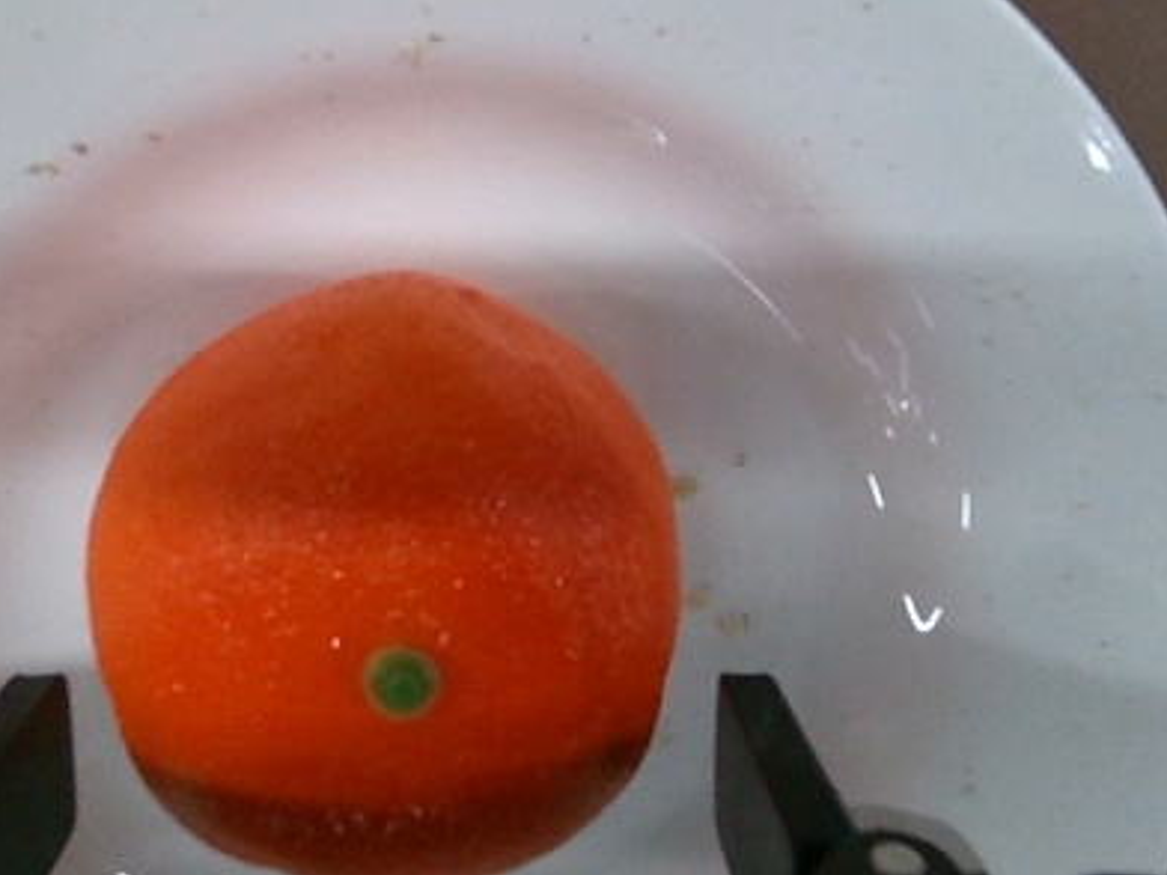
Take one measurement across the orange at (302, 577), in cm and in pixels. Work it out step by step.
True size ≈ 6.9 cm
Edge pixels: (87, 577), (680, 577)
Size in the image = 680 - 87 = 593 px
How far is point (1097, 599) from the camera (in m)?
0.166
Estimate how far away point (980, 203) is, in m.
0.155
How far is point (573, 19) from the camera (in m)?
0.152
